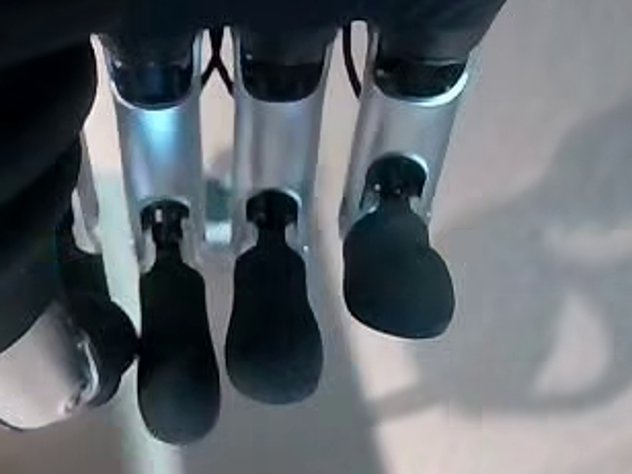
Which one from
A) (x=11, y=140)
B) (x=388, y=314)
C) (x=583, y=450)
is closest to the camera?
(x=11, y=140)

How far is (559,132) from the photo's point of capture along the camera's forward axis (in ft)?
1.74

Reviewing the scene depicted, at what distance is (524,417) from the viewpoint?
515 millimetres

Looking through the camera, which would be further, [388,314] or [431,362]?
[431,362]

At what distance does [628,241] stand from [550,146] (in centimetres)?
8.7

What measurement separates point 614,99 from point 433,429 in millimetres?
268

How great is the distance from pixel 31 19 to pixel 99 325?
0.224 feet

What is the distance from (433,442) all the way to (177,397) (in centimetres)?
47.1

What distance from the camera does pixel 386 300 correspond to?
0.12m

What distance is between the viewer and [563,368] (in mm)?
507

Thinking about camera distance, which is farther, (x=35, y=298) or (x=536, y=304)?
(x=536, y=304)

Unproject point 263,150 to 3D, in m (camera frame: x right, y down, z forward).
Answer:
(-0.011, -0.017, 0.138)

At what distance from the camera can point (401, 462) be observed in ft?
1.83

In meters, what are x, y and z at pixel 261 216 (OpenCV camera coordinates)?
(-0.011, -0.004, 0.137)

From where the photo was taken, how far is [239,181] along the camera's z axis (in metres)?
0.14

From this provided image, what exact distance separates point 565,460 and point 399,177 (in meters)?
0.43

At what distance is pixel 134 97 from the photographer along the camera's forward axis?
0.12m

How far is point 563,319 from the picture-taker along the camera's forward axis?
0.51 m

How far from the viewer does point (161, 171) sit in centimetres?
13.4

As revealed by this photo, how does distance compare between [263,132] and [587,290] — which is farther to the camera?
[587,290]

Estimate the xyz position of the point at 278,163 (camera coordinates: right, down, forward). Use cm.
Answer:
(-0.8, -1.5, 14.0)

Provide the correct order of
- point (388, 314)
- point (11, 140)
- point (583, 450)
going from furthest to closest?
point (583, 450), point (388, 314), point (11, 140)

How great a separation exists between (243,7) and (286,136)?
0.167 ft
